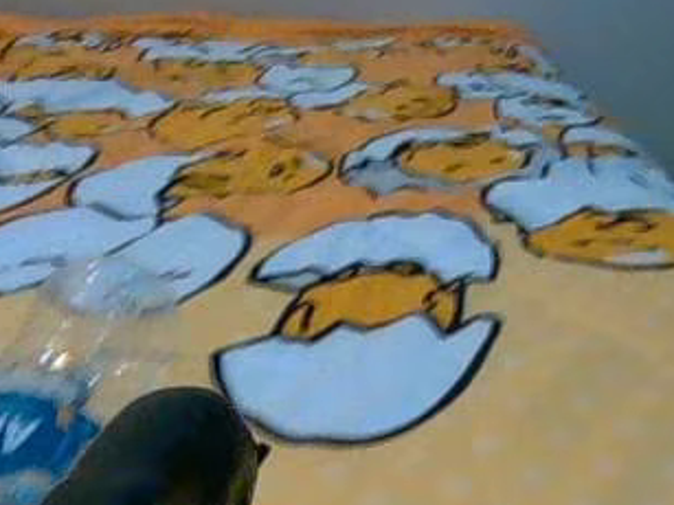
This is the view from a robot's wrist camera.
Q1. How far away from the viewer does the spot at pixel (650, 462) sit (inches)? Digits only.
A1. 12.9

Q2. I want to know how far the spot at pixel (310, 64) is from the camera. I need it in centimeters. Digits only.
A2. 106.7

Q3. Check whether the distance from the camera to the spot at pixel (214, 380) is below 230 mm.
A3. nope

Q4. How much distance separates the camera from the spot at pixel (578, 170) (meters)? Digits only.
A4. 0.659

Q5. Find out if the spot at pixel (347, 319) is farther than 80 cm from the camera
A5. nope

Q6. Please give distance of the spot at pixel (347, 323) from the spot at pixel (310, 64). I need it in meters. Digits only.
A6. 0.669

